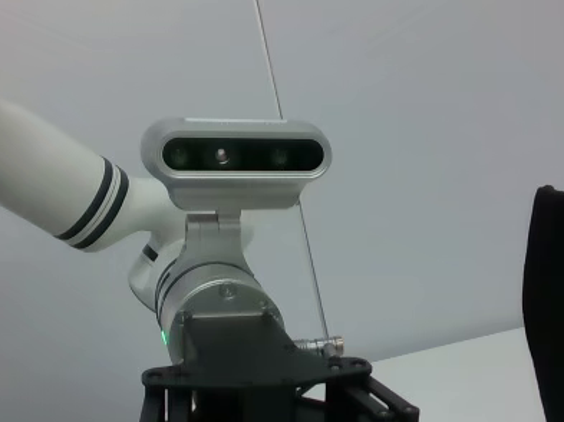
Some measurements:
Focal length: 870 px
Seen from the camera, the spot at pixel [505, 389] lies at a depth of 27.6 inches.
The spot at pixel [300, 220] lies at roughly 33.6 inches from the camera.
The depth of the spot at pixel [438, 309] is 34.3 inches.
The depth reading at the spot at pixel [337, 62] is 33.3 inches.
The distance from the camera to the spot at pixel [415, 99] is 33.7 inches.
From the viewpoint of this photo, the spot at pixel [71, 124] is 32.5 inches away.
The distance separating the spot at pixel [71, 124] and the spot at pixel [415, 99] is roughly 13.0 inches.
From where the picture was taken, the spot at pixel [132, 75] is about 32.7 inches away.
